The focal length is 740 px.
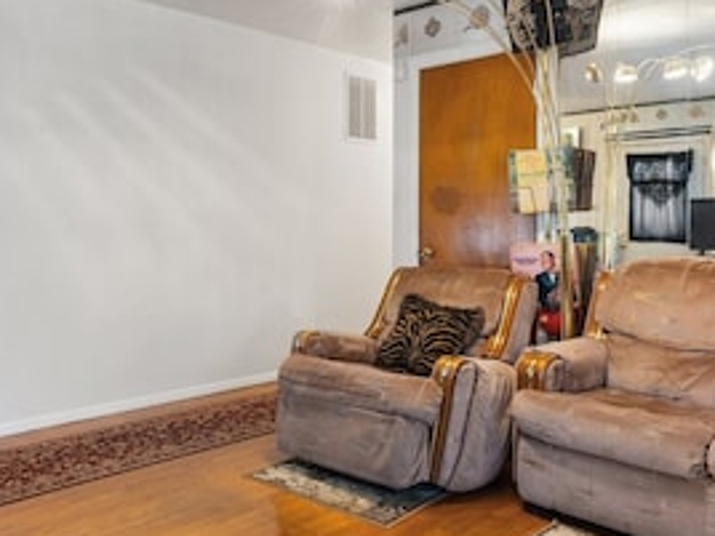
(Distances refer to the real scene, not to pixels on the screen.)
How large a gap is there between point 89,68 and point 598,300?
303 centimetres

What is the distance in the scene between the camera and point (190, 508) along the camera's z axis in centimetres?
303

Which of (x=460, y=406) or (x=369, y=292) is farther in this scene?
(x=369, y=292)

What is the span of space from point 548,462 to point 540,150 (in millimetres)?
1663

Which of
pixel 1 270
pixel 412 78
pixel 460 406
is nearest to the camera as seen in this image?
pixel 460 406

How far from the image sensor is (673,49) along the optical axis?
356cm

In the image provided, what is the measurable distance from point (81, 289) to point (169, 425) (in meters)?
0.93

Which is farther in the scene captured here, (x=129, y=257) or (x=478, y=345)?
(x=129, y=257)

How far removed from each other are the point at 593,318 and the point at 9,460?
2.82 metres

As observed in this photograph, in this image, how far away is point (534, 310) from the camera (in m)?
3.63

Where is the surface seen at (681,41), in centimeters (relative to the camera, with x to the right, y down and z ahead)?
(149, -107, 355)

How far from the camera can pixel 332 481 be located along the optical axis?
3.38 metres

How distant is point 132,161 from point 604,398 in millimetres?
2946

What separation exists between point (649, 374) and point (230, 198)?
2895mm

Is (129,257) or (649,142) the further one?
(129,257)

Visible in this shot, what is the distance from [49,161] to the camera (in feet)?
13.1

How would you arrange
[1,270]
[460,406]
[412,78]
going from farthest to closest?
[412,78] > [1,270] > [460,406]

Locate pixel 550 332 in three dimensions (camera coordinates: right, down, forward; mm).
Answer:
(931, 302, 3772)

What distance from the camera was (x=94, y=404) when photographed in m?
4.31

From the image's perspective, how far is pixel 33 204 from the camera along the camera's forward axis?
3.94 metres

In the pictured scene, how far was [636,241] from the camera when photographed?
12.1 ft

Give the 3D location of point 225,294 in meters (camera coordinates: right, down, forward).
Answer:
(-0.91, 0.17, 5.01)

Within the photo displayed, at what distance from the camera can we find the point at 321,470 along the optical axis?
3506 mm
